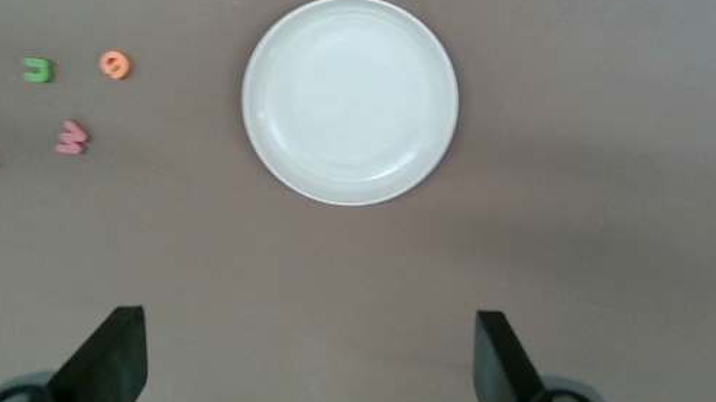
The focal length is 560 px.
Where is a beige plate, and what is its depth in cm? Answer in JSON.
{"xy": [350, 99], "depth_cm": 53.9}
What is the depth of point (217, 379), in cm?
62.0
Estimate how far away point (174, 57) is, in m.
0.543
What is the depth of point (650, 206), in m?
0.553
